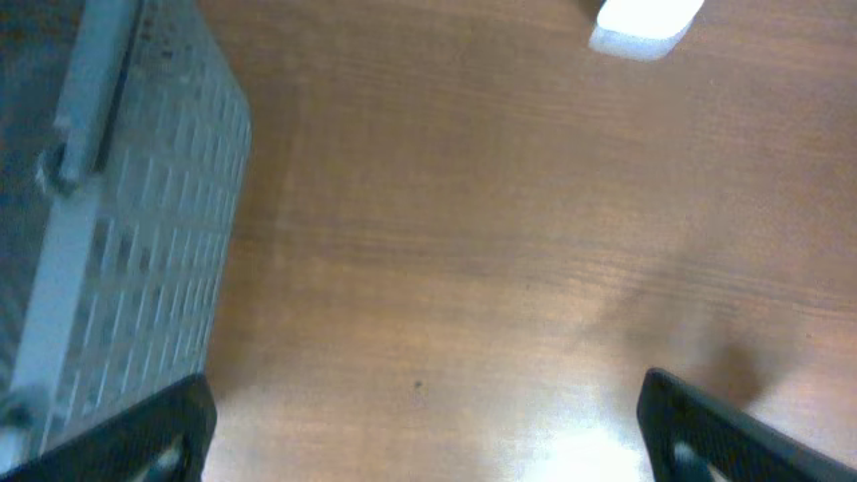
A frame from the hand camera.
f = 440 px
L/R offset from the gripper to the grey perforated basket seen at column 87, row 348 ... 6.1 in left
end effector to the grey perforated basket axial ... 3.3 in
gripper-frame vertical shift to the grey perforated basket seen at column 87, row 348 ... 2.3 in down
